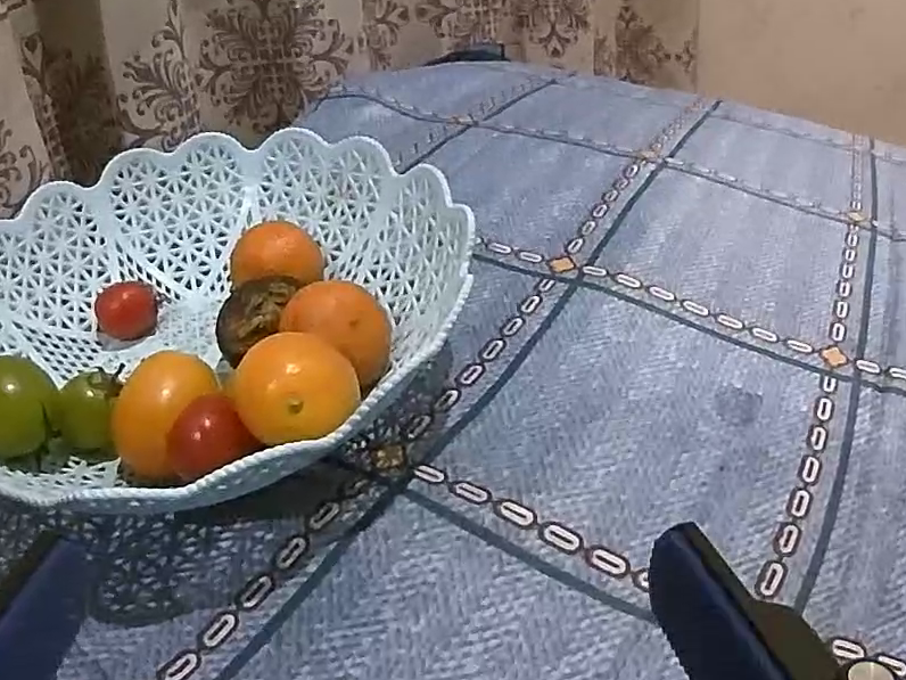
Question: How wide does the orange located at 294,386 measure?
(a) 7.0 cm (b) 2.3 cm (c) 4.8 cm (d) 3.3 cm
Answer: (d) 3.3 cm

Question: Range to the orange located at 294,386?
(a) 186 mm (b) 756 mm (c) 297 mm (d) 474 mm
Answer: (a) 186 mm

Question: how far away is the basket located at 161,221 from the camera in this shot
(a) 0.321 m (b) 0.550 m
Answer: (a) 0.321 m

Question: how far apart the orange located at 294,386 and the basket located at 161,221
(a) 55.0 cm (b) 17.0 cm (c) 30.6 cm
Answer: (b) 17.0 cm

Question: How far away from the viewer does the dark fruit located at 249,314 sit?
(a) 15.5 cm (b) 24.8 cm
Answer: (b) 24.8 cm

